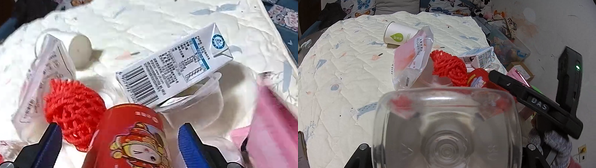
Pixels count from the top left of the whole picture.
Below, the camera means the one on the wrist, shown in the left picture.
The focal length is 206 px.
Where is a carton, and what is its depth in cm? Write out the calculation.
Pixel: (175, 67)
Opposite edges: (165, 48), (187, 88)
Span in pixels = sqrt((187 - 165)^2 + (88 - 48)^2) = 46 px
Actual span: about 4.0 cm
Depth = focal length * actual span / span in pixels = 206 * 4.0 / 46 = 17.9 cm
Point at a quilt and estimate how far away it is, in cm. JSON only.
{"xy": [151, 17], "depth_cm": 38.6}
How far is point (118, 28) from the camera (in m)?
0.402
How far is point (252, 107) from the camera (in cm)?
17.0
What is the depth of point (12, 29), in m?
1.708
